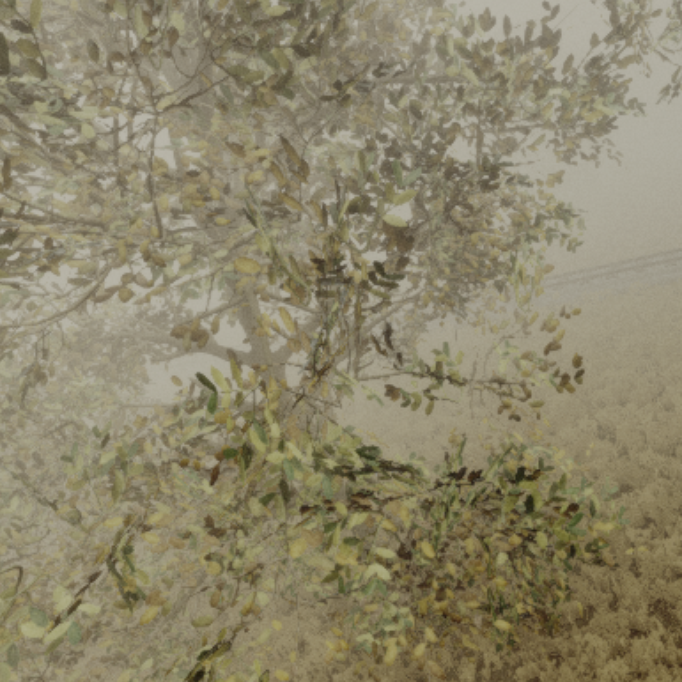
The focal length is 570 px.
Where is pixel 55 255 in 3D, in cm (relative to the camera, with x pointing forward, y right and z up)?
(463, -205, 60)

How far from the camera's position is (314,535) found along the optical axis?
464cm

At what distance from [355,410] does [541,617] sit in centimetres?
1530

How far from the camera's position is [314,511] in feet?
15.9

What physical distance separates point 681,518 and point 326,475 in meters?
7.89

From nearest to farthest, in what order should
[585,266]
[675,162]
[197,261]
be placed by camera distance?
[197,261] → [585,266] → [675,162]

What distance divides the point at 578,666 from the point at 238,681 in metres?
6.26

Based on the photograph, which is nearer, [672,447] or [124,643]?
[124,643]

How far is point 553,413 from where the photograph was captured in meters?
15.0

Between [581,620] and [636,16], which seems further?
[581,620]

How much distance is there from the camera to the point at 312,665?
989 centimetres

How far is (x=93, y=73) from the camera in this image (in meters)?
5.21

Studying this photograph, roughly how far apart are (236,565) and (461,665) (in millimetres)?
5295

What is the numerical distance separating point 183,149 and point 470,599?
5724 millimetres

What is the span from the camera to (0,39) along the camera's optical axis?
11.8 ft

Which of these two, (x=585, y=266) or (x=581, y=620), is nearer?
(x=581, y=620)

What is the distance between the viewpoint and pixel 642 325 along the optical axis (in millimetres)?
19448

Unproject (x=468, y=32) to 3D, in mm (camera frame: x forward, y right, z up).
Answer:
(7586, 1721, 4012)

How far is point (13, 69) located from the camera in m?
3.81

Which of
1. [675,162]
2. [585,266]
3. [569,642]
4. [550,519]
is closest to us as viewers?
[550,519]

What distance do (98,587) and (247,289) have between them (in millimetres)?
4802

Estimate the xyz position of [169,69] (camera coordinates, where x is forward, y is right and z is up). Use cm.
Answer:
(911, -241, 391)

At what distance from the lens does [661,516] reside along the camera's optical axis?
9.78 m
